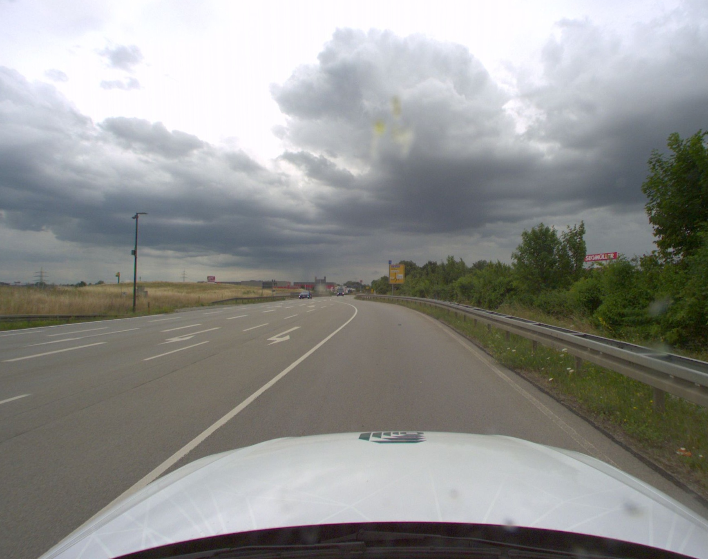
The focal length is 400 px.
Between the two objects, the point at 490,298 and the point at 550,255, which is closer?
the point at 550,255

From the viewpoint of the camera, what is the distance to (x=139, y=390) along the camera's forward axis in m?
6.43

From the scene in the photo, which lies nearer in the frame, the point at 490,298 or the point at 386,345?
the point at 386,345

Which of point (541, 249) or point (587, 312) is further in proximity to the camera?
point (541, 249)

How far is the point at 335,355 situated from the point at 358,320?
983 cm

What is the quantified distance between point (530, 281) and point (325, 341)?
44.8 feet

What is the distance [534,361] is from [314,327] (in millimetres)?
10244

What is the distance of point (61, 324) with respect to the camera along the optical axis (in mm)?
21319

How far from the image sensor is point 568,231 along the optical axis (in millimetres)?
19338

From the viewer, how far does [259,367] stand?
313 inches

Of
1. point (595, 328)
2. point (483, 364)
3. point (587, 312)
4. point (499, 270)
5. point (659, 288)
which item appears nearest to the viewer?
point (483, 364)

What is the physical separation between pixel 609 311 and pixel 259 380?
10704 millimetres

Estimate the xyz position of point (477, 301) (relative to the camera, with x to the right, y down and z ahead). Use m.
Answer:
(9.04, 1.58, 27.98)

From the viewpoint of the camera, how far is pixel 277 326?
1698 cm

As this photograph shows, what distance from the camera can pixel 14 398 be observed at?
623 cm

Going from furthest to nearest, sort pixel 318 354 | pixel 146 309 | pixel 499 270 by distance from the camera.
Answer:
pixel 146 309
pixel 499 270
pixel 318 354

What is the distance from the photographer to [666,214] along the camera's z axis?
1040 cm

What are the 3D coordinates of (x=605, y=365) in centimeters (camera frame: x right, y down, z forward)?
(321, 108, 478)

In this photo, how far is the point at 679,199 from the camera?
10.1 metres

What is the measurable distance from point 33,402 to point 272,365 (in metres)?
3.59

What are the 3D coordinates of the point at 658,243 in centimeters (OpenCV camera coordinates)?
(890, -102, 1083)

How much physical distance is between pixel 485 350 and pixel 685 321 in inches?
192

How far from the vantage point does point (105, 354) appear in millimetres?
10449
